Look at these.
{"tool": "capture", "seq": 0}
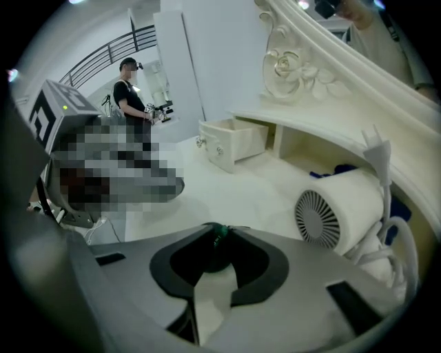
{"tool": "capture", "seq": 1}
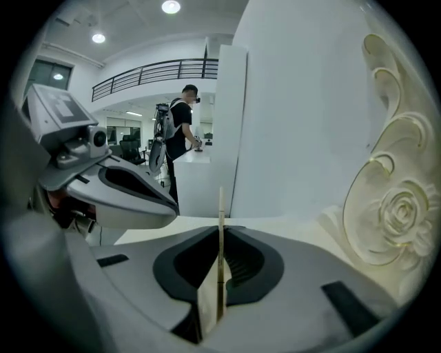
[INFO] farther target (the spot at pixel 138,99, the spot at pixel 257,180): the spot at pixel 138,99
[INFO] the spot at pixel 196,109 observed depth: 274.4 centimetres
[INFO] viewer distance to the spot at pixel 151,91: 245.7 centimetres
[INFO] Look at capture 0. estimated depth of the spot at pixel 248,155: 20.2 centimetres
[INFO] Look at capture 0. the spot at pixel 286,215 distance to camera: 11.0 centimetres
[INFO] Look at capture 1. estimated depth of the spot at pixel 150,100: 287.7 centimetres
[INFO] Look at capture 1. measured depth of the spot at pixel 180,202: 108.8 centimetres
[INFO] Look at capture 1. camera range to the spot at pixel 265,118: 43.3 centimetres
